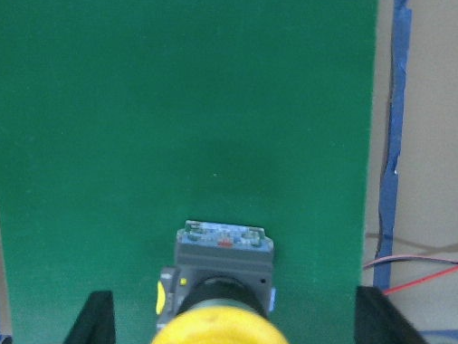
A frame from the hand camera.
Where's the yellow button located at [159, 306] relative to the claw, left or right?
[A] right [B] left
=> [B] left
Relative to my fingertips, how far to the side is the yellow cap located at [210, 336]? No need to be exact.
=> 1 centimeter left
How far forward is the yellow button located at [159, 306], measured from the fingertips along where the gripper points?
[A] 2 centimeters [B] 7 centimeters [C] 1 centimeter [D] 3 centimeters
=> [C] 1 centimeter
